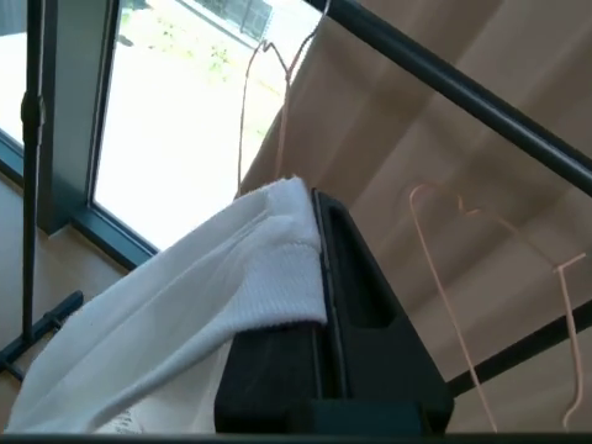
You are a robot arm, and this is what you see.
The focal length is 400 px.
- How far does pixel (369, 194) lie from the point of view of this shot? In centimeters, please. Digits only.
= 62.6
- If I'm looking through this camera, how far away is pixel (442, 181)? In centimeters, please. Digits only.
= 57.3
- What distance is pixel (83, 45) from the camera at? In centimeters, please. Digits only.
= 99.3
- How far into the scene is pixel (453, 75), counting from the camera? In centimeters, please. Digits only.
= 38.3
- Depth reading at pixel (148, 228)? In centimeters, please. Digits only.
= 138.3
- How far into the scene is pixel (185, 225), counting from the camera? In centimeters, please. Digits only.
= 129.2
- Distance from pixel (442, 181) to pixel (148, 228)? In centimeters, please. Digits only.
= 108.7
